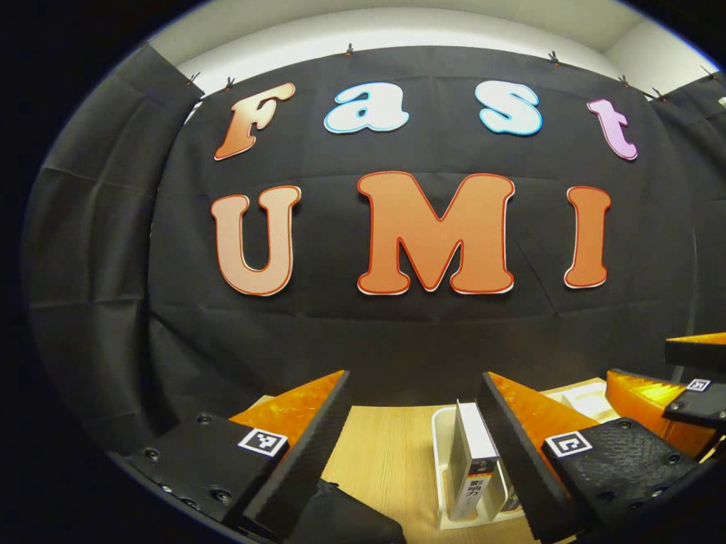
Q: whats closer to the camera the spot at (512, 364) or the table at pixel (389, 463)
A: table at pixel (389, 463)
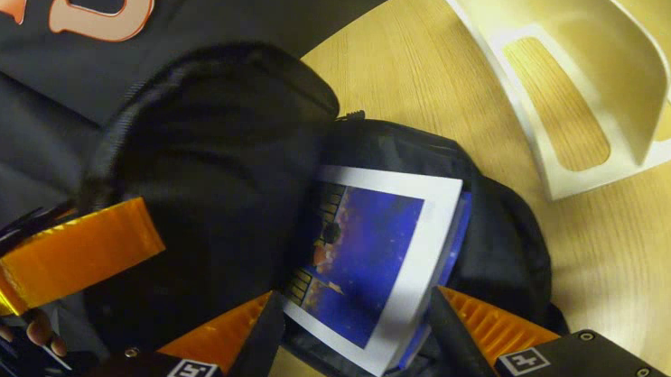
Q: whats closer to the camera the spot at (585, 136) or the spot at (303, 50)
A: spot at (585, 136)
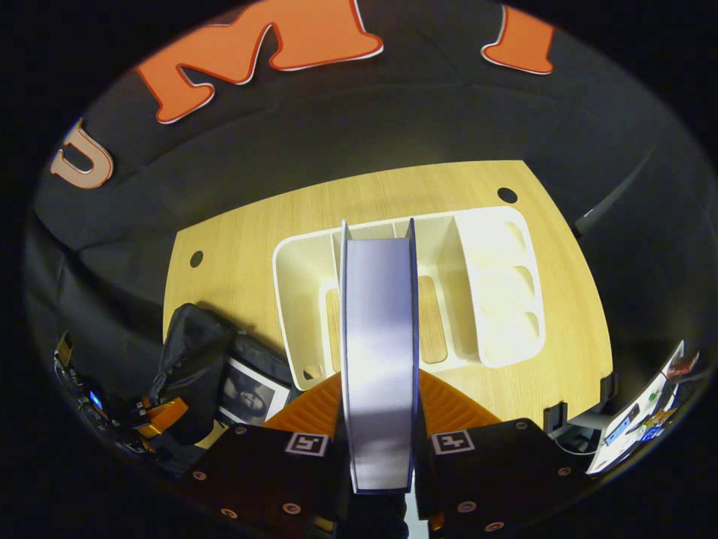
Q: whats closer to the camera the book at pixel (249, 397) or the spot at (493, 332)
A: spot at (493, 332)
